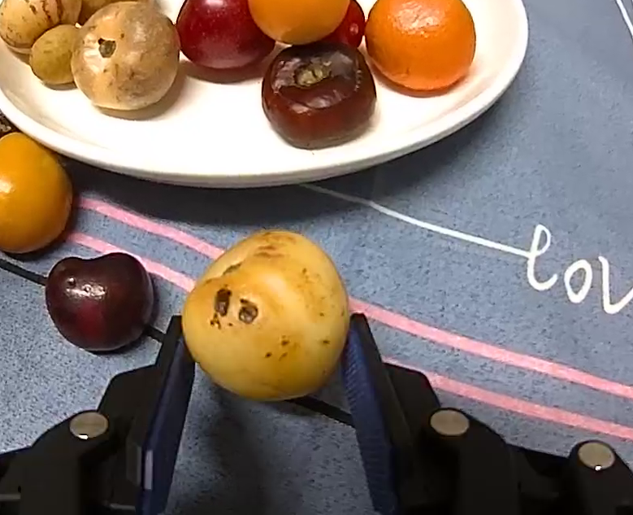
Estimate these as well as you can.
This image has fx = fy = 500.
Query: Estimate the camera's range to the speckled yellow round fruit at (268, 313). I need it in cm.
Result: 10.0
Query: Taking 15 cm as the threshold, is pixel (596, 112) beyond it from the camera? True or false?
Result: true
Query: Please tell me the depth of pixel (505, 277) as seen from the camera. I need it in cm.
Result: 15.6
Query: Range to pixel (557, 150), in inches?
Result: 7.2
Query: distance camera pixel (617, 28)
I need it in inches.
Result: 8.9
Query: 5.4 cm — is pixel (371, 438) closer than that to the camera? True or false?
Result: false
